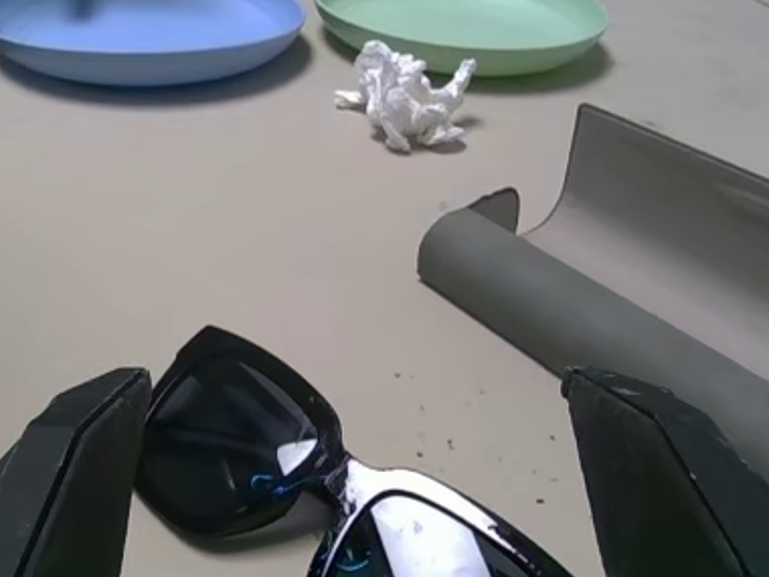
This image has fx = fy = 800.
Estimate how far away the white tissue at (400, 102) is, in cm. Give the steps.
True size ≈ 4.6 cm
Edges: (392, 148), (410, 54)
Size in pixels = √((410 − 392)² + (148 − 54)²) = 96 px
Depth = focal length × true size / size in pixels = 800 × 4.6 / 96 = 38.3 cm
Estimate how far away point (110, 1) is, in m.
0.526
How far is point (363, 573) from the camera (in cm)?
18.1
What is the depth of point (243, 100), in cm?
42.0
